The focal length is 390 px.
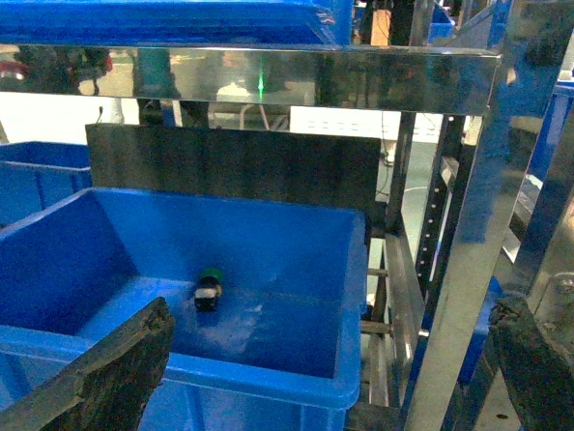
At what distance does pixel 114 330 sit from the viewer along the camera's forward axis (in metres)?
0.083

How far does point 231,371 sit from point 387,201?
85.7 cm

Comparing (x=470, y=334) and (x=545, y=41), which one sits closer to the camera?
(x=545, y=41)

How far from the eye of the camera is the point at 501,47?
232 millimetres

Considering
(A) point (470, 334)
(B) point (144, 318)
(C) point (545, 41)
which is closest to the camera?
(B) point (144, 318)

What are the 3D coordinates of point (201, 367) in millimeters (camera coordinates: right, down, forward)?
(-65, 116, 297)

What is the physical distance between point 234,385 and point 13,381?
0.767ft

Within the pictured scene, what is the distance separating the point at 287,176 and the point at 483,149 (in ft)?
1.200

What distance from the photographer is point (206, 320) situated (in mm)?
609

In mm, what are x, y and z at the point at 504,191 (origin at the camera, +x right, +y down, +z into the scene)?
(154, -17, 273)

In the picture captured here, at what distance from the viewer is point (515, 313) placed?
0.295 ft

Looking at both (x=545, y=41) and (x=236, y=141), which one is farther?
(x=236, y=141)

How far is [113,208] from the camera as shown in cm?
66.9

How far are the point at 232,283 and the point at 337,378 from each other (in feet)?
1.346

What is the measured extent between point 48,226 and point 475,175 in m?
0.570

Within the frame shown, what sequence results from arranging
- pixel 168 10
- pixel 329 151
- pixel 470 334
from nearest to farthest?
pixel 168 10 < pixel 470 334 < pixel 329 151

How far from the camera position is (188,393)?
31.3cm

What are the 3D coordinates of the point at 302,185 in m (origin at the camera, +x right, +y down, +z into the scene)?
(0.024, -0.046, 0.602)

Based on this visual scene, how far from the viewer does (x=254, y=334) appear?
0.579 m

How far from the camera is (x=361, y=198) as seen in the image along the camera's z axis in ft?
1.930

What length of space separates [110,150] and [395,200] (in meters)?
0.702

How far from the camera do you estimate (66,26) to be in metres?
0.304

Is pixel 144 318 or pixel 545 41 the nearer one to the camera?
pixel 144 318
